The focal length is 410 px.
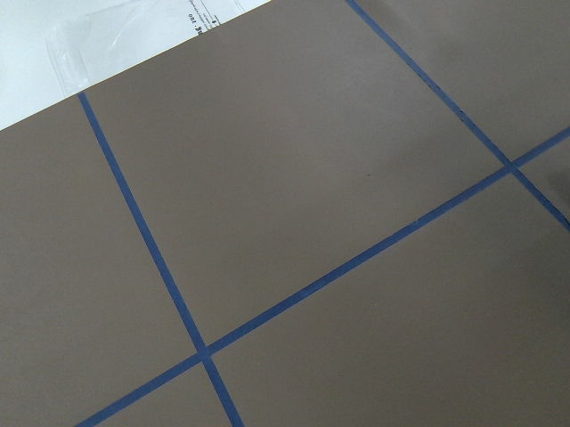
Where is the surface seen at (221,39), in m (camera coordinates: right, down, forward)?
(-0.092, -0.253, 0.593)

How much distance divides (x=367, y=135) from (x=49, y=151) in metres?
0.409

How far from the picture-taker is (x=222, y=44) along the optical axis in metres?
0.590

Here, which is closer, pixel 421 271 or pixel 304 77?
pixel 421 271

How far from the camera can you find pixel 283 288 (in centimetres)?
44.2

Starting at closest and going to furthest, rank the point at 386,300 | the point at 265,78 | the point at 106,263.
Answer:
the point at 386,300
the point at 106,263
the point at 265,78

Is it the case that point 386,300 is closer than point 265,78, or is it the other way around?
point 386,300

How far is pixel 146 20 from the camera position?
2.484 feet

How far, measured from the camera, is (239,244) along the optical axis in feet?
1.531

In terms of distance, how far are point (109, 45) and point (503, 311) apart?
0.742 meters

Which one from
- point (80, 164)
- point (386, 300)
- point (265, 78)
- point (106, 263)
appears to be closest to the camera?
point (386, 300)

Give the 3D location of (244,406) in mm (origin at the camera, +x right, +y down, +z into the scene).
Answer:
(-39, 184, 399)

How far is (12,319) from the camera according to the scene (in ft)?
1.476

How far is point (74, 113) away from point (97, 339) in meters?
0.309

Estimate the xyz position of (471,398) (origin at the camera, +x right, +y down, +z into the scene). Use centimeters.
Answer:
(17.5, 17.2, 38.8)

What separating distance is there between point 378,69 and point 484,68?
0.448 ft

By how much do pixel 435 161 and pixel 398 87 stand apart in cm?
11.7

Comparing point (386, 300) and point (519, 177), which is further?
point (519, 177)

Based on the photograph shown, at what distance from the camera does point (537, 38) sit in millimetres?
554

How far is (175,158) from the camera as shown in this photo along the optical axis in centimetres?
51.9

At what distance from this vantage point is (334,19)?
0.594 metres

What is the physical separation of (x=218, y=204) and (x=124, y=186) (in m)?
0.122

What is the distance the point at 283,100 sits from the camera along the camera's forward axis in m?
0.542
